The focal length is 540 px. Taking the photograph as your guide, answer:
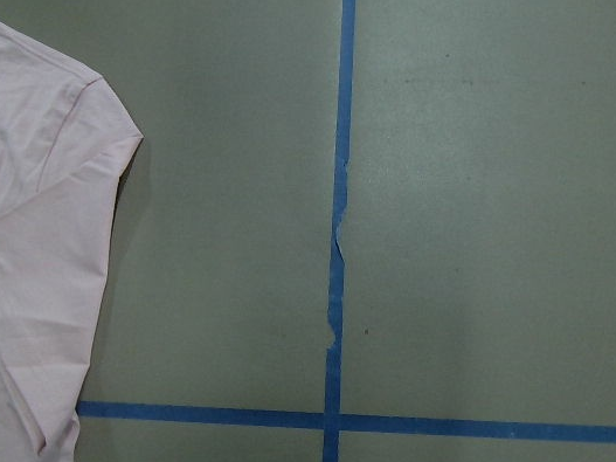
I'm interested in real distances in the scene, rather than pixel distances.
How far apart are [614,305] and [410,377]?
140mm

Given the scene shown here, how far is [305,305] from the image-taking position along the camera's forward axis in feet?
1.190

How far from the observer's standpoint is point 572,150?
1.250 feet

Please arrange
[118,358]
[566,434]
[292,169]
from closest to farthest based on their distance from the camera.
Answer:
[566,434], [118,358], [292,169]

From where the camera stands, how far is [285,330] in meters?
0.359

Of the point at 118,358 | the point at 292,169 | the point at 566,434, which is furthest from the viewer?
the point at 292,169

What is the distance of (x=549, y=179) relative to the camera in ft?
1.234

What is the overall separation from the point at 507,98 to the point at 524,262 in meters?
0.122

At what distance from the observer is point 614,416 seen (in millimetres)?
332

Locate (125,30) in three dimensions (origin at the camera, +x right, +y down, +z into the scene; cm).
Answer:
(-14.6, -16.0, 43.4)

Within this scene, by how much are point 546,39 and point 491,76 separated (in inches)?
2.07

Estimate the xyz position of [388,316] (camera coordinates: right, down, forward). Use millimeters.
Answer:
(53, 57, 357)

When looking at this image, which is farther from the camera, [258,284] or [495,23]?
[495,23]

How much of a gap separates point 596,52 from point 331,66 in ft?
0.643

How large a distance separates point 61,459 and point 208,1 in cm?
35.2

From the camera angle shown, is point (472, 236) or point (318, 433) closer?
point (318, 433)

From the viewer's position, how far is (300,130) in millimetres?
400

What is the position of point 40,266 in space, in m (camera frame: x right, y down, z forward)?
(-0.189, 0.025, 0.381)

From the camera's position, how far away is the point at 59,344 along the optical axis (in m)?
0.361

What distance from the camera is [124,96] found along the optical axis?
1.372ft

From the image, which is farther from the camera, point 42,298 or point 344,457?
point 42,298

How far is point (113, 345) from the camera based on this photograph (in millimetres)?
365

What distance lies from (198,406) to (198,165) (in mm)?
169
